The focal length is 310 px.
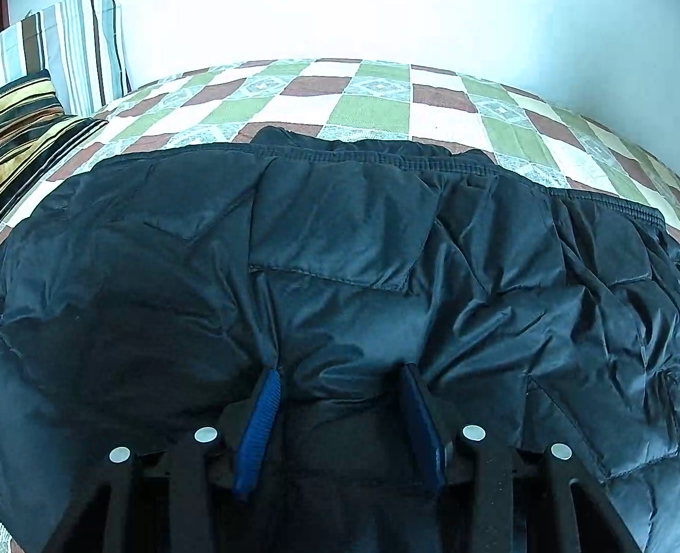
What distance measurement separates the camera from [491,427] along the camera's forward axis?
0.09 m

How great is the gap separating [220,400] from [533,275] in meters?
0.14

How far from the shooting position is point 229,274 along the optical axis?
0.417 feet

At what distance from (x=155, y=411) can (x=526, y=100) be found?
70.2 centimetres

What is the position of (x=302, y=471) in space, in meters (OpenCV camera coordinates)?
(-0.013, 0.066, 0.089)

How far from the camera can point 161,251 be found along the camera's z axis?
0.12m

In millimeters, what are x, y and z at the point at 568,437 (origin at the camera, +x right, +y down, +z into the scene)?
(92, 62, 85)

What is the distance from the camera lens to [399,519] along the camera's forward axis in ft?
0.24

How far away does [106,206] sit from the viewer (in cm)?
14.0

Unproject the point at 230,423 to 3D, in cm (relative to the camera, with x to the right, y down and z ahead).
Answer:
(-3.1, 4.1, 7.6)

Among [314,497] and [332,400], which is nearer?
[314,497]

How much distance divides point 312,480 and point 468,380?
7.0 cm

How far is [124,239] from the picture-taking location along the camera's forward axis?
124 mm

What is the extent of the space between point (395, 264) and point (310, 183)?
0.202 ft

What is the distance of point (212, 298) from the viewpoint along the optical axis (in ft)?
0.40

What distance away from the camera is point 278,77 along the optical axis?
48.0cm

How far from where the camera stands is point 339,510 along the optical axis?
0.258 feet

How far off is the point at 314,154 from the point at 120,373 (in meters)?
0.15

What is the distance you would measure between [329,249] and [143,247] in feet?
0.29

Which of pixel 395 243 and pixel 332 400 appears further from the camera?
pixel 395 243

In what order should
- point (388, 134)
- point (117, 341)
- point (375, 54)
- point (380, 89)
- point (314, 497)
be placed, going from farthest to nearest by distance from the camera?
point (375, 54), point (380, 89), point (388, 134), point (117, 341), point (314, 497)

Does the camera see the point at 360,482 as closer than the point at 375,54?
Yes

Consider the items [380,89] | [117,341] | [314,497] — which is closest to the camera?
[314,497]
